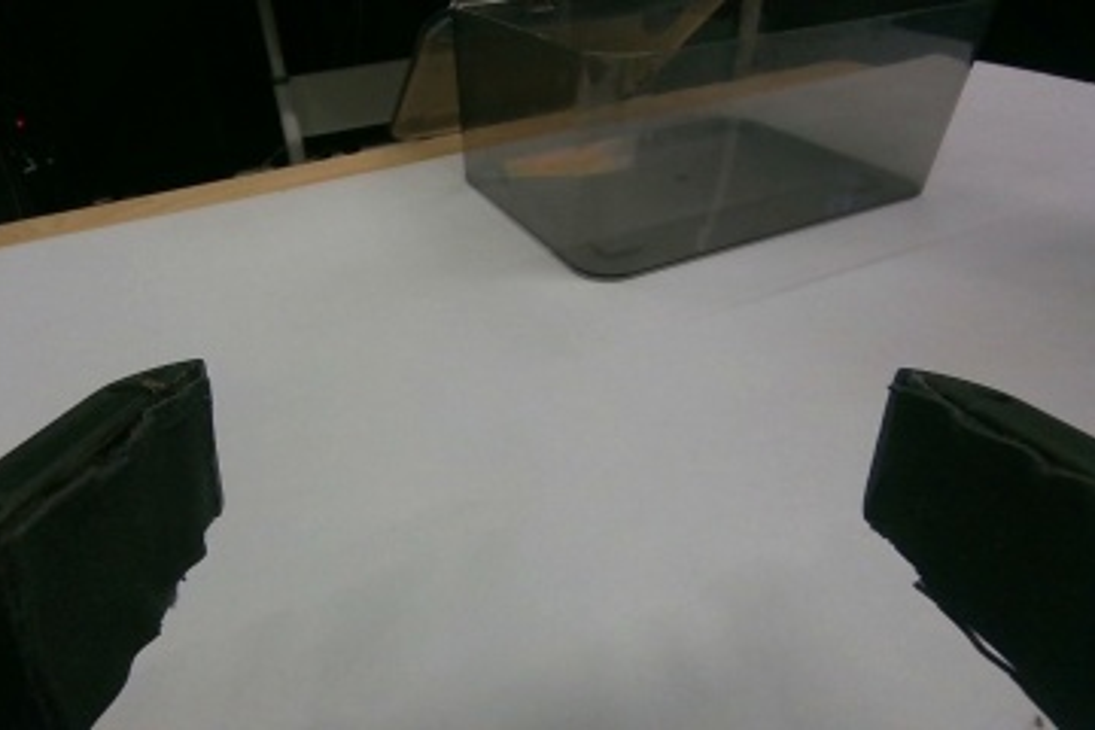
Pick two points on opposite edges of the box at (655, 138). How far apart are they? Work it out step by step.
True span: about 25.0 cm
Endpoints: (466, 138), (941, 138)
Span in pixels = 941 - 466 = 475 px
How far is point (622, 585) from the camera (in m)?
0.178
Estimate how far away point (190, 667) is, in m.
0.165
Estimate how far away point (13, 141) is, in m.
1.445
